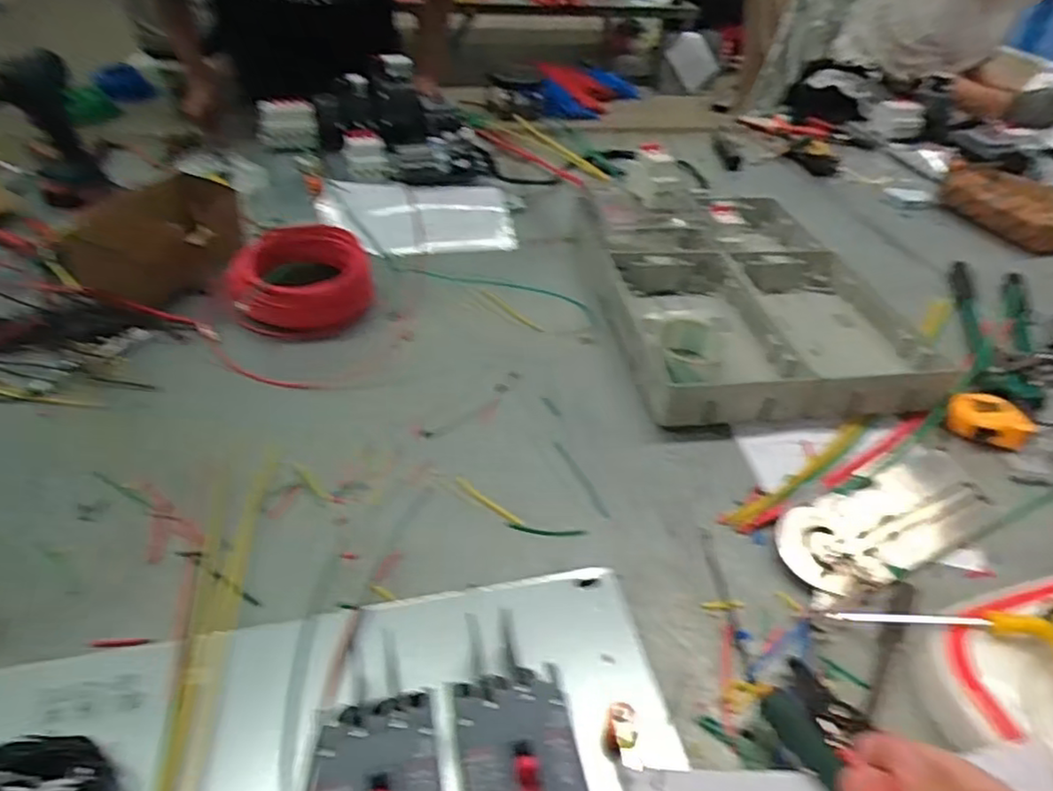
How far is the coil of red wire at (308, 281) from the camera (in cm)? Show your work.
Edges: (224, 280), (374, 280)
Real size ≈ 20.1 cm
Size in the image = 374 - 224 = 150 px
Focal length ≈ 660 px
Depth = focal length * real size / size in the image = 660 * 20.1 / 150 = 88.4 cm
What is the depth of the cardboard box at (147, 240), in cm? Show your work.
Edges: (71, 277), (238, 199)
Real size ≈ 25.9 cm
Size in the image = sqrt((238 - 71)^2 + (277 - 199)^2) = 184 px
Depth = focal length * real size / size in the image = 660 * 25.9 / 184 = 92.9 cm
